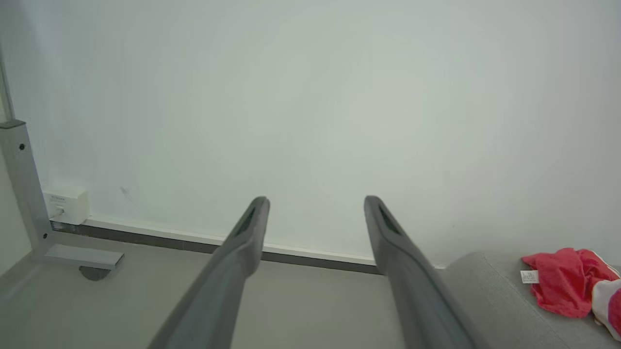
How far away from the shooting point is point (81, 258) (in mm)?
544

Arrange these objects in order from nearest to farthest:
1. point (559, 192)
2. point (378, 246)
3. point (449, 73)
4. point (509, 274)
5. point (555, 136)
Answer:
point (378, 246), point (509, 274), point (449, 73), point (555, 136), point (559, 192)

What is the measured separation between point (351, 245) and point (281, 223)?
0.836 ft

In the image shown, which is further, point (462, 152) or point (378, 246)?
point (462, 152)

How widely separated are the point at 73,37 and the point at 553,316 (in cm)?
111.3

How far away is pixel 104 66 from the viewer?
19.96 inches

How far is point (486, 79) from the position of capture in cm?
59.3

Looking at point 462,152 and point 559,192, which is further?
point 559,192

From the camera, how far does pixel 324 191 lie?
2.298 feet

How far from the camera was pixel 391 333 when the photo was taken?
0.673 meters

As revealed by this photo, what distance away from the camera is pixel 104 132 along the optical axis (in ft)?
1.865

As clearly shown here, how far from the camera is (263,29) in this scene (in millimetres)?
506

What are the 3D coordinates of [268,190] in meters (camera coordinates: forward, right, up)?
(0.681, -0.121, -0.014)

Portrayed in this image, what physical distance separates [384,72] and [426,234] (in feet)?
1.829

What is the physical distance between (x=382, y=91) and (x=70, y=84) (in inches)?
29.14

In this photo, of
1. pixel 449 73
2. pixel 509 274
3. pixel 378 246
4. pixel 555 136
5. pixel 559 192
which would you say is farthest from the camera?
pixel 559 192

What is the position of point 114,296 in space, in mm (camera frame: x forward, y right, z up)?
(561, -483, -275)

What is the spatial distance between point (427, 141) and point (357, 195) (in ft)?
0.811

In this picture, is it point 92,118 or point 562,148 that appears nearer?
point 92,118

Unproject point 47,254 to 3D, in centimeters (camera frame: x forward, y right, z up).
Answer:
(52.6, -62.6, -16.5)

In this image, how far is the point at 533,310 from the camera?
423 millimetres

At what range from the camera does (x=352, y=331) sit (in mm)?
650

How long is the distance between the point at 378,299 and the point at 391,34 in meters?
0.768
